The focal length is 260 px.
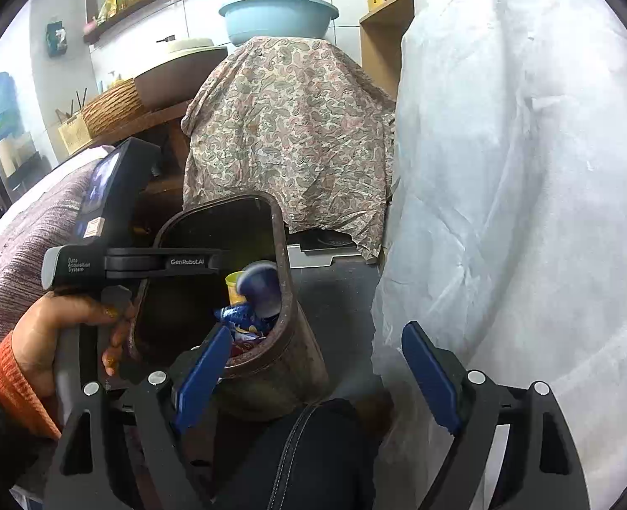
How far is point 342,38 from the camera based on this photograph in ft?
2.416

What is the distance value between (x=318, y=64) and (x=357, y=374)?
81.6 cm

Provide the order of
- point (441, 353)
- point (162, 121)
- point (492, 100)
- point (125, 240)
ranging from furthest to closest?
point (162, 121) > point (492, 100) > point (125, 240) > point (441, 353)

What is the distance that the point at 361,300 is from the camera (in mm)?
848

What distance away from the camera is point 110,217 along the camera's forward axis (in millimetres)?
124

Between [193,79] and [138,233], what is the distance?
673 mm

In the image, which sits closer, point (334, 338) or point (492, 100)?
point (492, 100)

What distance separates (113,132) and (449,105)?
855mm

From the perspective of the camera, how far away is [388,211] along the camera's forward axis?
2.407 feet

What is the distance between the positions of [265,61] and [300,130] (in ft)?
0.659

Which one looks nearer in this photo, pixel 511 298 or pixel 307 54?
pixel 511 298

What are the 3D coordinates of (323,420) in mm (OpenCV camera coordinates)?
(10, 170, 226)

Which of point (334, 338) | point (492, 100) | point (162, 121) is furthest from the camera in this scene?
point (334, 338)

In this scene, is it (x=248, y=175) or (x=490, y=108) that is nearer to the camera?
(x=490, y=108)

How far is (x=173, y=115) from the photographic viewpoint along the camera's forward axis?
1.760ft

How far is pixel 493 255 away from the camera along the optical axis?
0.606ft

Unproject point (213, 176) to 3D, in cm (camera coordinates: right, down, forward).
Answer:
(-27.3, -21.4, 64.2)

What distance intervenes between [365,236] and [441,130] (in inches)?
22.04

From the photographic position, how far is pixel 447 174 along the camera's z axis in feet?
0.796

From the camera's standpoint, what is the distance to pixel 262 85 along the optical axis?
509 millimetres

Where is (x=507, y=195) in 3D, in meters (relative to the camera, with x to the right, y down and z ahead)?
(0.155, -0.048, 0.159)

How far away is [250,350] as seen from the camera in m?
0.216

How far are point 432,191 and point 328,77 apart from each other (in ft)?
1.388
